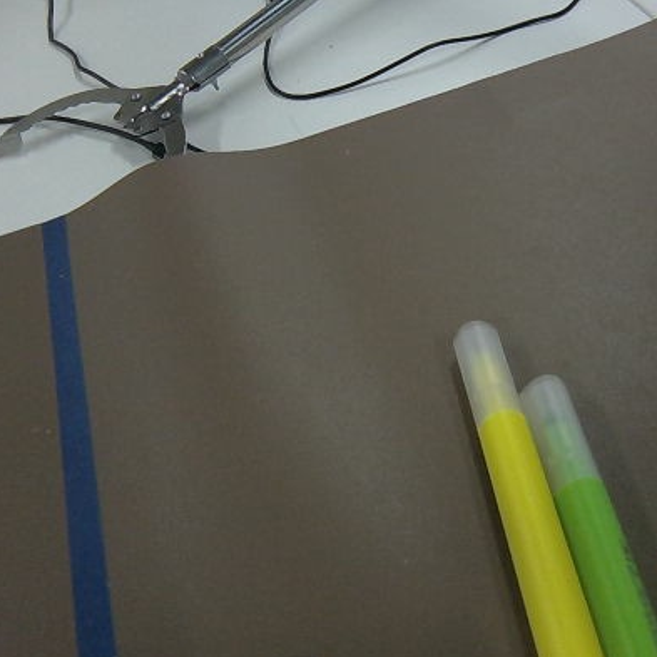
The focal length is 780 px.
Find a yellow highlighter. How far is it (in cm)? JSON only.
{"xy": [557, 612], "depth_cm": 20.0}
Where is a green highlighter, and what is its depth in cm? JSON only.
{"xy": [632, 641], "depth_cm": 19.7}
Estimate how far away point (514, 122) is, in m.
0.352
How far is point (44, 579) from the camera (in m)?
0.228
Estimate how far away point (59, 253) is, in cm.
31.9
